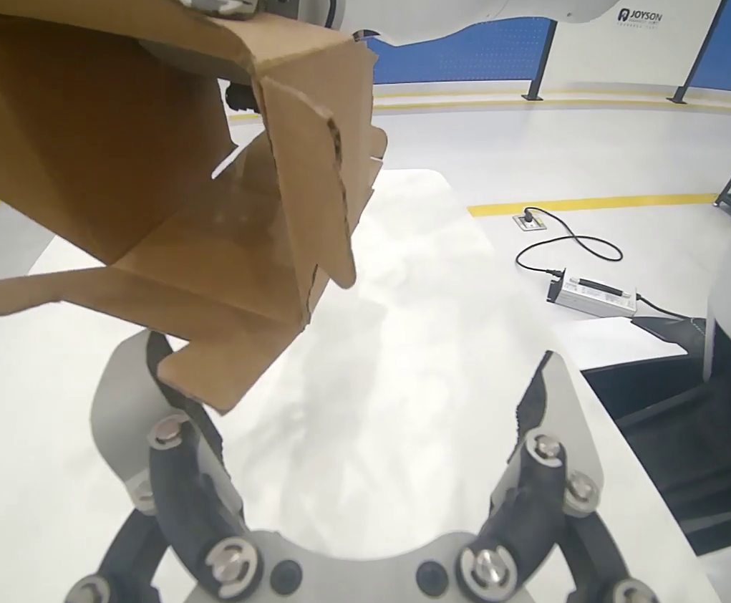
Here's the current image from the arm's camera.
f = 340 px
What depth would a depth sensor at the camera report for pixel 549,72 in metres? About 2.94 m.
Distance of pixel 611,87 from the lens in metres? 2.98 m, roughly.
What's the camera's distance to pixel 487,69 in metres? 2.92 m or so.
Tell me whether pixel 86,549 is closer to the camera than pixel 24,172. no
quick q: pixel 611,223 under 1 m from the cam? no
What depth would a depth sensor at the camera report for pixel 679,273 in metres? The depth is 1.37 m.
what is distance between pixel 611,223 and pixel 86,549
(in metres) Approximately 2.04 m.
